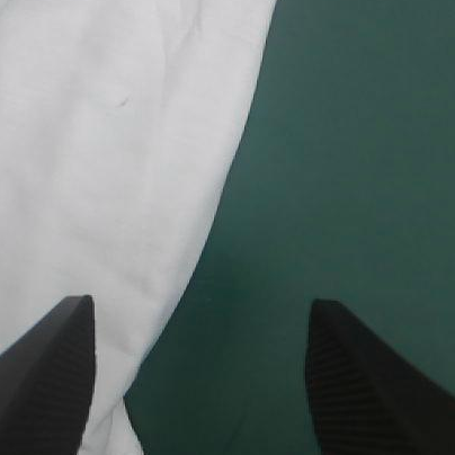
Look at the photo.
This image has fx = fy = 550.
What's the planar correction from the current tool axis to the cloth near (x=42, y=101)? [millimetres]
Answer: left 76 millimetres, then up 18 millimetres
How much approach distance remains between the fingertips and the cloth near (x=42, y=101)? [millimetres]
Answer: 167 millimetres
